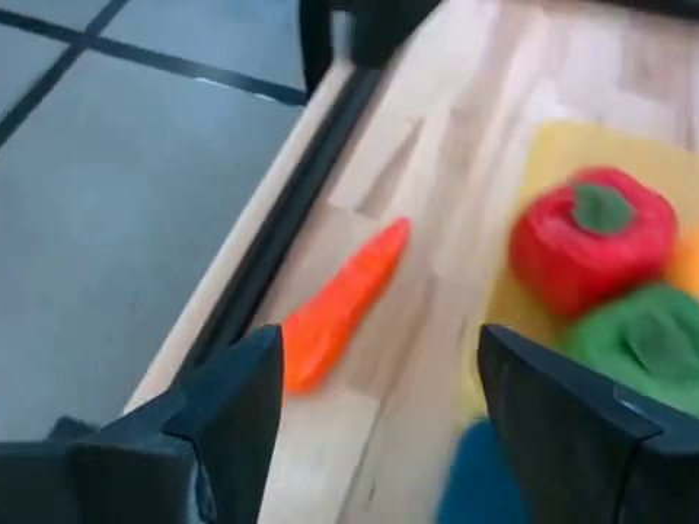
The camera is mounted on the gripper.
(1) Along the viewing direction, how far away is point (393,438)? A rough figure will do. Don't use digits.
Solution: twenty-seven centimetres
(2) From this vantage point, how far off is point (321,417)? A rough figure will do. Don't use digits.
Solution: twenty-eight centimetres
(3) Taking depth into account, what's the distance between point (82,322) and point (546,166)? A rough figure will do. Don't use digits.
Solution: one hundred twenty-five centimetres
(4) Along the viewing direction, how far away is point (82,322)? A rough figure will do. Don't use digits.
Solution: one hundred twenty-three centimetres
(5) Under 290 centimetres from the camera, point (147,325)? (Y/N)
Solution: Y
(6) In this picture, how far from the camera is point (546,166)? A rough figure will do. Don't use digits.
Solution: thirty-six centimetres
